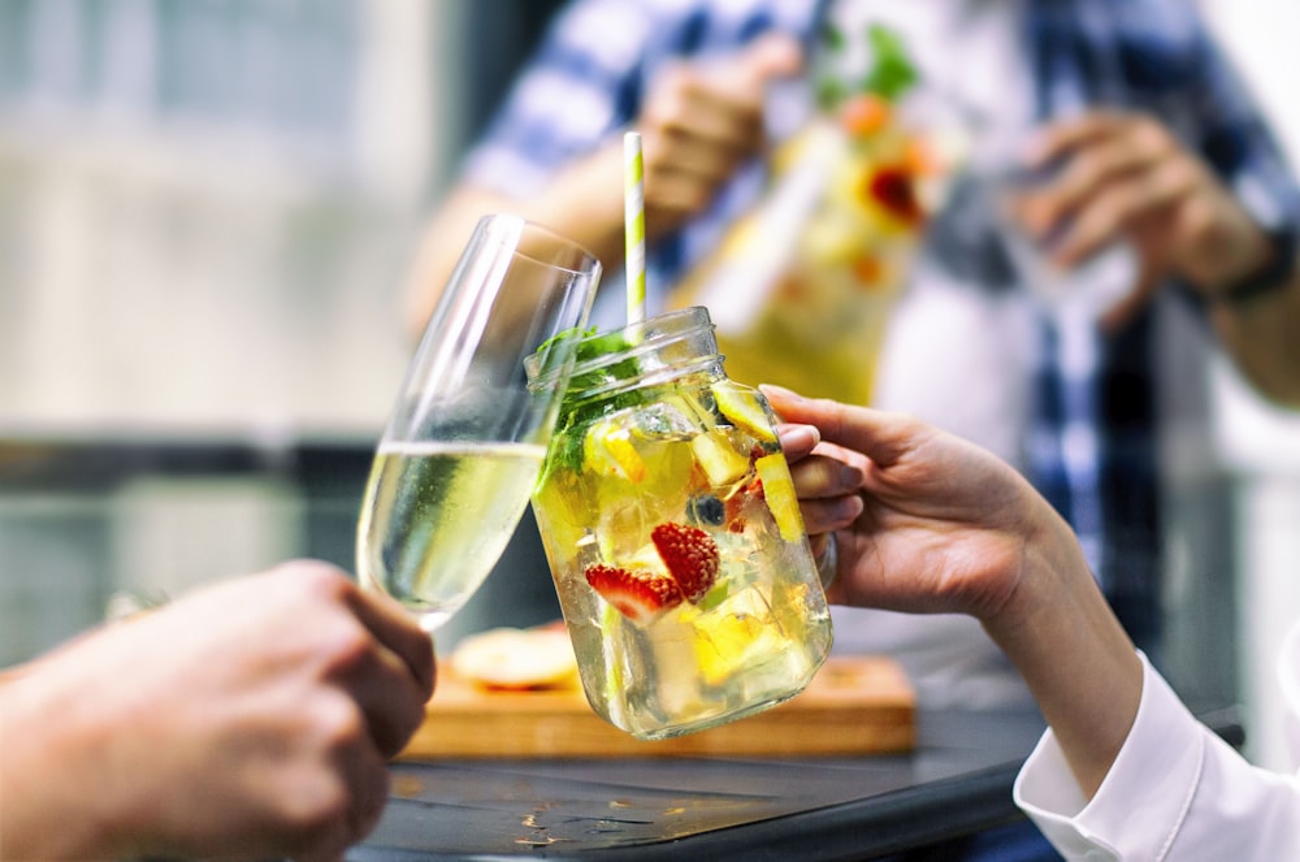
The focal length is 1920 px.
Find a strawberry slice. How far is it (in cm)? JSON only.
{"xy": [635, 590], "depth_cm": 59.5}
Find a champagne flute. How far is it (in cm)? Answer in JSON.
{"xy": [473, 417], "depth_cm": 55.6}
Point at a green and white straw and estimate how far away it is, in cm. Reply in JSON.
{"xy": [635, 225], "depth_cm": 64.4}
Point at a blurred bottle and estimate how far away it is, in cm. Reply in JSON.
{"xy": [831, 230], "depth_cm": 99.1}
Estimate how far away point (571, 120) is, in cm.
131.7
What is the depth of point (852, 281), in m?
1.00
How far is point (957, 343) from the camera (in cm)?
123.1
